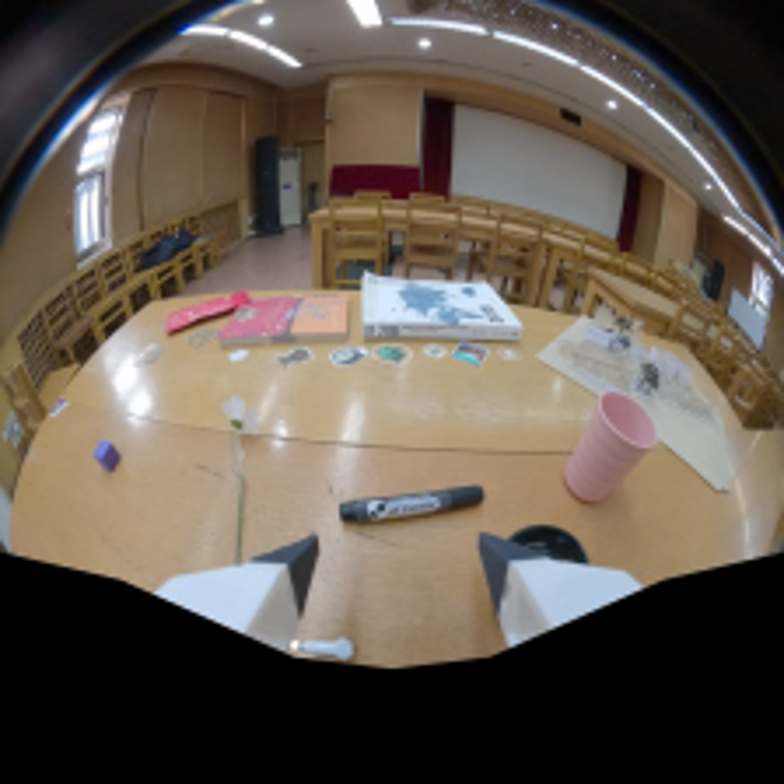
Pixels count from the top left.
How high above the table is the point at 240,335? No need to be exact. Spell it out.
Eighteen millimetres.

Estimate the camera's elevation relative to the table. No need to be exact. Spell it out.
Two hundred fifty-eight millimetres.

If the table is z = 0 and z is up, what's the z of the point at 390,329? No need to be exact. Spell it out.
Nineteen millimetres.

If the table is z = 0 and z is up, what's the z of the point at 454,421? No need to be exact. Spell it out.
Zero millimetres.

